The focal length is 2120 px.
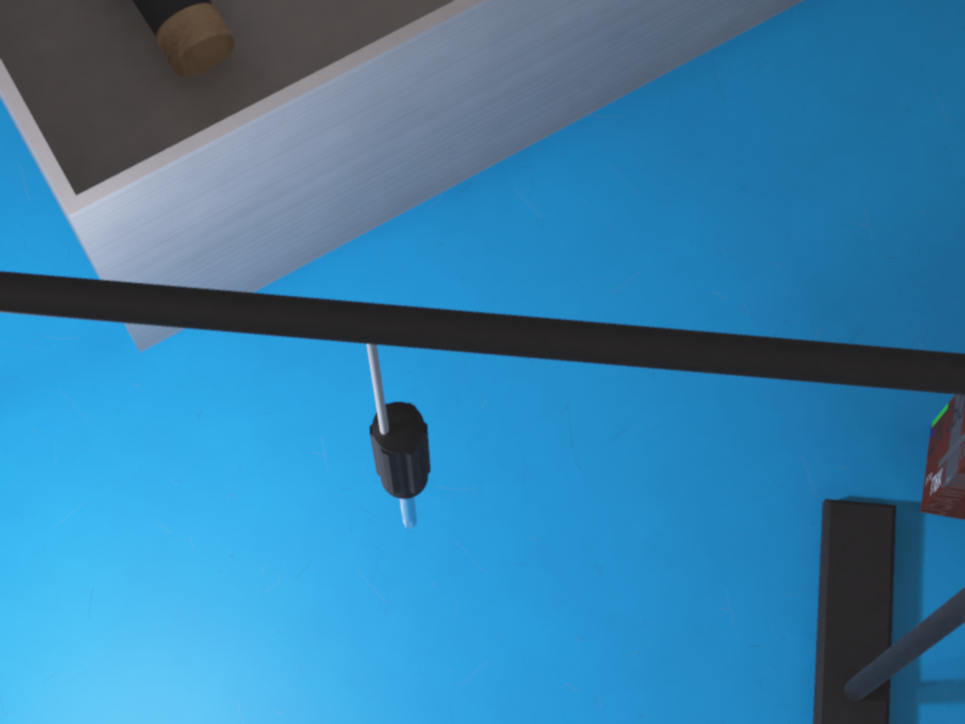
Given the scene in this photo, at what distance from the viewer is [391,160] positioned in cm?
87.6

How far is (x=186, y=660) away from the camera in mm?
882

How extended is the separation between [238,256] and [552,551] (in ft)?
0.595

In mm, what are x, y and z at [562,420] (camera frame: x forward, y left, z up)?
(913, -34, -25)

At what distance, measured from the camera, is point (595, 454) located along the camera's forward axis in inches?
35.76

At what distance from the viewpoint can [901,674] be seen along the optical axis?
88.2 cm

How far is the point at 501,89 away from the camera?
2.854ft

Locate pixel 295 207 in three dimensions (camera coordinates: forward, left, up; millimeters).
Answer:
(866, 77, 63)

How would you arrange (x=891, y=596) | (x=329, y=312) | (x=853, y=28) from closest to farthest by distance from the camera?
1. (x=329, y=312)
2. (x=891, y=596)
3. (x=853, y=28)

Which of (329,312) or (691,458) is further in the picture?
(691,458)

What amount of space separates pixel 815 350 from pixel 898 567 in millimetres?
479

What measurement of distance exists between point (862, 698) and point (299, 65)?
0.372 m

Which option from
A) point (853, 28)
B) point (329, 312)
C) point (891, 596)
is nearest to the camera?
point (329, 312)

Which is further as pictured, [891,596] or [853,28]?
[853,28]

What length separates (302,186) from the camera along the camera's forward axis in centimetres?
85.0

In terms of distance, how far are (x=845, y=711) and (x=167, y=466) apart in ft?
0.994

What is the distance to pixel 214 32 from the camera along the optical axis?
0.913 meters

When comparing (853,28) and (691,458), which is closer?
(691,458)

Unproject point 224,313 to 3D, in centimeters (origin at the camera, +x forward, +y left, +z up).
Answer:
(43.9, 5.3, 1.0)

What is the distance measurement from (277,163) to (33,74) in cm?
19.3

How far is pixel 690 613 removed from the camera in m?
0.889

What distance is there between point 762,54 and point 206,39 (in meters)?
0.252

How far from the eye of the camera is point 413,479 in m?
0.555
